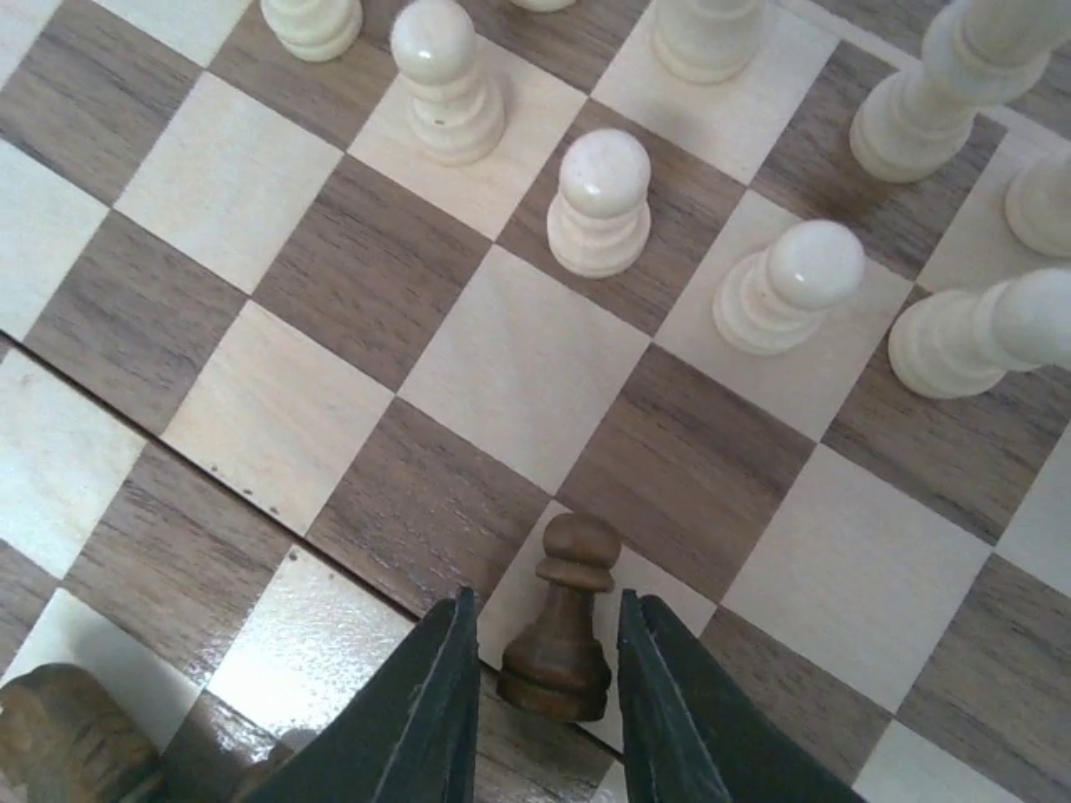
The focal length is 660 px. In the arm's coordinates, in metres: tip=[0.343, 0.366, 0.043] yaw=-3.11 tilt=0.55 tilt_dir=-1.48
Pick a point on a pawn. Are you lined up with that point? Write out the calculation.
Pawn: pixel (556, 673)
Going straight down, the gripper lands at: (547, 631)
Error right in the picture ~ 0.002 m
Error up in the picture ~ -0.005 m
Picture right, in the arm's axes = (cos(yaw), sin(yaw)) = (cos(-3.11), sin(-3.11)) = (-1.000, -0.032)
Picture up, in the arm's axes = (-sin(yaw), cos(yaw)) = (0.032, -1.000)
Move = error right * picture right + error up * picture up = 0.002 * (-1.000, -0.032) + (-0.005) * (0.032, -1.000) = (-0.002, 0.005) m
Goal = tip + move = (0.343, 0.366) + (-0.002, 0.005) = (0.341, 0.371) m
Distance to move = sqrt((-0.002)**2 + 0.005**2) = 0.005 m
Lined up (within 0.02 m)? 0.005 < 0.02, so yes
